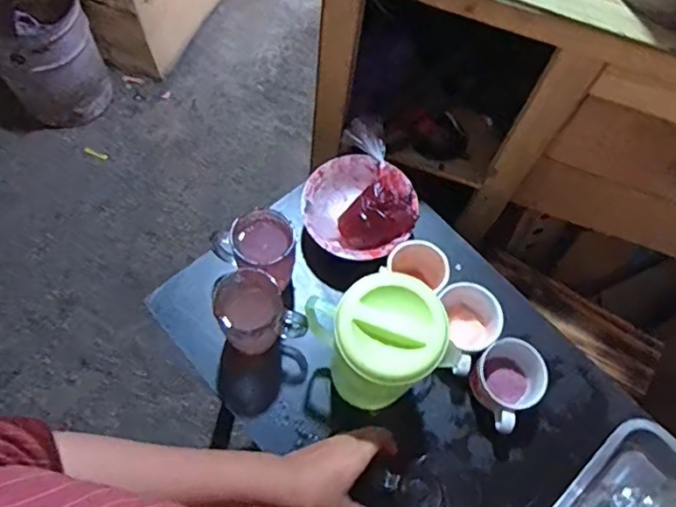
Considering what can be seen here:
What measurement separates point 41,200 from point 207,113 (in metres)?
0.573

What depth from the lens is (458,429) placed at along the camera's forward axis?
0.703 meters

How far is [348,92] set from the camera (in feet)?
2.718

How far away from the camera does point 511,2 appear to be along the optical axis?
611 millimetres

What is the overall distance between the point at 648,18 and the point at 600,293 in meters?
0.610

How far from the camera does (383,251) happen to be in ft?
2.442

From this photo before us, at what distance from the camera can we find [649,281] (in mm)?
1031

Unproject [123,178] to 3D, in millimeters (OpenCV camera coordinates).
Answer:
(-668, -233, 1753)

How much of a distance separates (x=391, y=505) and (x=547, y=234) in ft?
1.940

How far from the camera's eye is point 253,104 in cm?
183.0

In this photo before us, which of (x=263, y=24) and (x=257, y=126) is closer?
(x=257, y=126)

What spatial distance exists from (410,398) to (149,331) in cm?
100.8

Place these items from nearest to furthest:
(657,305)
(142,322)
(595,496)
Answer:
(595,496), (657,305), (142,322)

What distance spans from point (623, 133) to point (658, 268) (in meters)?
0.412

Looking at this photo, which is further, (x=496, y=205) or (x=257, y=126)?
(x=257, y=126)

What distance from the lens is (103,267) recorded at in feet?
5.334

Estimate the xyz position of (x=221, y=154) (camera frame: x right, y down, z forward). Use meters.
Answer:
(-0.370, -0.316, 1.786)

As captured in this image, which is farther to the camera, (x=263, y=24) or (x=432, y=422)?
(x=263, y=24)

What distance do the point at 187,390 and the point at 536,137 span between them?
107.2cm

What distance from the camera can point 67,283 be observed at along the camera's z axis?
1.597m

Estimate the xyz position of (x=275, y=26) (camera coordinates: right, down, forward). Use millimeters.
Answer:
(-223, -814, 2012)

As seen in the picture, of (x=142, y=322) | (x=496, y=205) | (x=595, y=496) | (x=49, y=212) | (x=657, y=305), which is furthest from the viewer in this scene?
(x=49, y=212)

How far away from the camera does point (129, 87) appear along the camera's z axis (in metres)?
1.821
